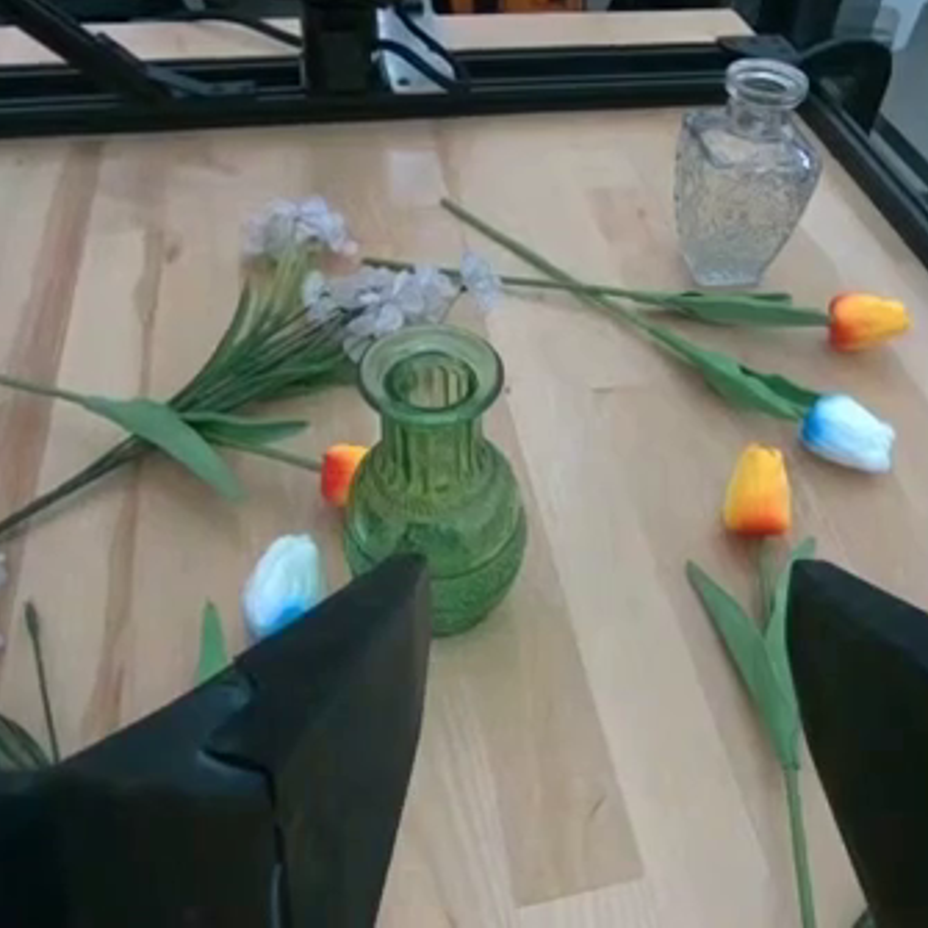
Under 0.7 m from my fingertips to the orange tulip seen at 757,502? (Y/N)

Y.

how far away is the broad green leaf seen at 214,624 from the camera in this shot
[m]

0.377

Could you tell me how far to the left or right the broad green leaf seen at 214,624 is from the fingers in m?

0.144 to the left

Work out how far left or right the green vase is from the claw. [m]

0.045 to the left

Ignoring left-right and up-down, how far ahead of the fingers along the gripper's pointing direction is the green vase in m?

0.202

